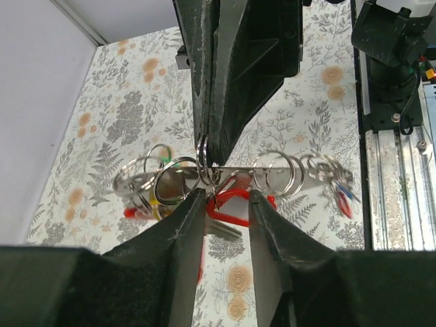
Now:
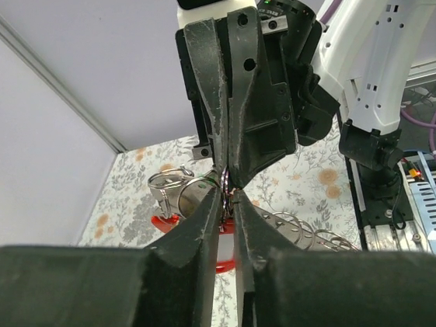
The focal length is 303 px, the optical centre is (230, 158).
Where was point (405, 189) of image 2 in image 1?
[418, 92]
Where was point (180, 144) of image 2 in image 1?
[167, 36]
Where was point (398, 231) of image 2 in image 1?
[402, 137]
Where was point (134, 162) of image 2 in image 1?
[115, 56]
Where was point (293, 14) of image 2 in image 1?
out of view
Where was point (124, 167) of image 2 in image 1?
[105, 61]
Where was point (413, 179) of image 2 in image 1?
[429, 81]
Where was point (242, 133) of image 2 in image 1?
moved
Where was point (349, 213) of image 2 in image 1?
[351, 116]
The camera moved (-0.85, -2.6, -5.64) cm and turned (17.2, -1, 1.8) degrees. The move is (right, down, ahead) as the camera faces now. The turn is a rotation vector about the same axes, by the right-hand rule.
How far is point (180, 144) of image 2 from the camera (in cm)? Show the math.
Match in image 1: (167, 36)
Lens distortion: small
Without the rotation = (167, 36) rotated by (-17.2, 1, -1.8) degrees = (174, 135)
Shift in y = 135 - 144 = -9 px, too small to triangulate
Depth by eye: about 90.5 cm
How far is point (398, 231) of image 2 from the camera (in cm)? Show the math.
Match in image 1: (402, 137)
Lens distortion: small
Without the rotation = (402, 137) rotated by (-17.2, 1, -1.8) degrees = (414, 224)
Shift in x = 414 - 398 = 16 px
Pixels from centre = 414 - 230 = 184 px
Depth = (focal length * move right - pixels from centre * move ahead) / shift = (303 * (-0.85) - 184 * (-5.64)) / 16 = (-257.55 - (-1037.76)) / 16 = 780.21 / 16 = 48.8 cm
